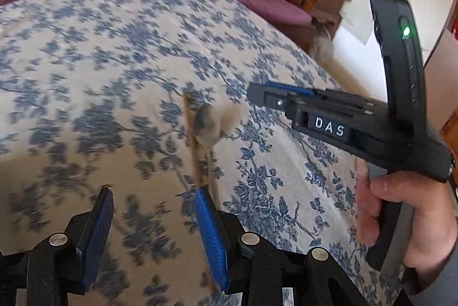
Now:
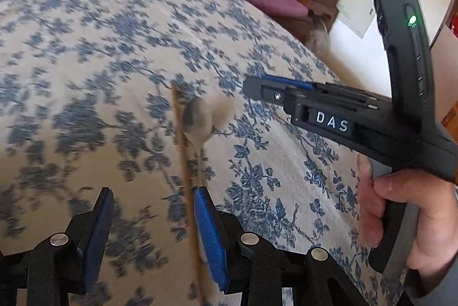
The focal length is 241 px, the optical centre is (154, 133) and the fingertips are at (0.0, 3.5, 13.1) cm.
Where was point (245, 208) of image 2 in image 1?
[251, 204]
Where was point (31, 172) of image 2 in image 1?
[54, 171]
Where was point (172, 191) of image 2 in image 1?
[185, 188]
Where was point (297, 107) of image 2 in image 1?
[297, 113]
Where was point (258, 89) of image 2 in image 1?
[261, 96]
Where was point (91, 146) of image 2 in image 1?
[110, 148]
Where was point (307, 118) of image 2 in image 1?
[306, 123]
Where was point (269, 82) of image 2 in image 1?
[271, 88]
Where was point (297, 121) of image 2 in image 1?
[298, 126]
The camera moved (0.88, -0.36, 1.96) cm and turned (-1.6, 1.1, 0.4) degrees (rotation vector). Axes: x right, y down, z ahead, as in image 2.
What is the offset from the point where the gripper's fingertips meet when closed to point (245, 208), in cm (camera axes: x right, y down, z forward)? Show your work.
Same point in image 1: (251, 204)
Lens distortion: large, but it mostly cancels out here
Corrected for the turn = (251, 204) rotated by (1.6, -1.1, -0.4) degrees = (245, 196)
Parallax in y = 196 - 208 = -12 px
Pixels from centre = 196 - 133 = 63 px
Depth = (focal length * move down - pixels from centre * move ahead) / parallax = (241 * (-0.36) - 63 * 1.96) / (-12) = (-86.76 - 123.48) / (-12) = -210.24 / (-12) = 17.5 cm
Right of the camera ~ 7.2 cm
Down from the camera ~ 5.9 cm
Offset = (right, down, depth) - fingertips = (7.2, 5.9, 17.5) - (0.0, 3.5, 13.1) = (7.2, 2.4, 4.4) cm
Would the fingertips close on that exact spot? no
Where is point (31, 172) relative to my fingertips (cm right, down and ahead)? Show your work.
Same point in image 1: (54, 171)
Lens distortion: too large to triangulate
Depth by eye ~ 17.9 cm
Right of the camera ~ -10.2 cm
Down from the camera ~ 3.2 cm
Offset = (right, down, depth) - fingertips = (-10.2, 3.2, 17.9) - (0.0, 3.5, 13.1) = (-10.2, -0.3, 4.8) cm
Would the fingertips close on that exact spot? no
